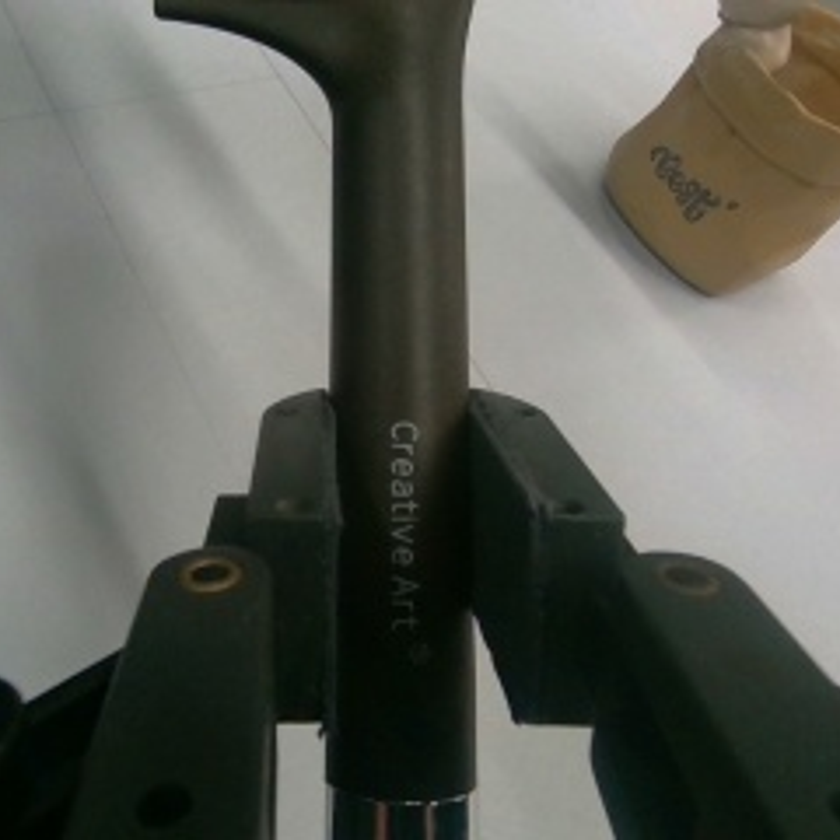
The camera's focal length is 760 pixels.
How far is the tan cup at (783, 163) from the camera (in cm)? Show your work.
Real size ≈ 7.5 cm
Edges: (686, 66), (839, 220)
Size in the image = √((839 - 686)² + (220 - 66)²) = 217 px
Distance from the camera = focal length · real size / size in the image = 760 · 7.5 / 217 = 26.3 cm
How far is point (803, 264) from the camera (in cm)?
32.0
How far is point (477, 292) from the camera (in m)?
0.276
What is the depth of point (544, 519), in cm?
6.8
